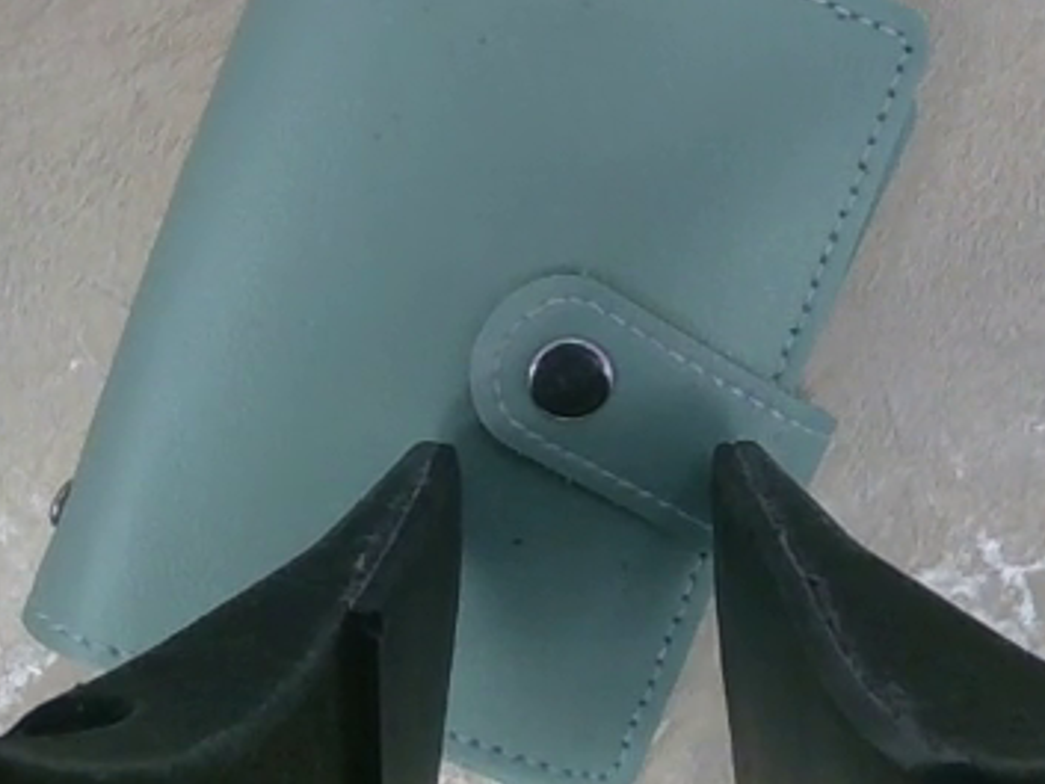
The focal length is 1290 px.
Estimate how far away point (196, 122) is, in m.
0.157
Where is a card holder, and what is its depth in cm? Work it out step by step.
Pixel: (560, 116)
Endpoints: (169, 203), (823, 441)
Span in the image = √((823 − 169)² + (441 − 203)²) = 696 px
Actual span ≈ 8.3 cm
Distance = focal length × actual span / span in the image = 1290 × 8.3 / 696 = 15.4 cm
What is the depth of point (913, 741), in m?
0.064
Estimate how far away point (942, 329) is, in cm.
16.8
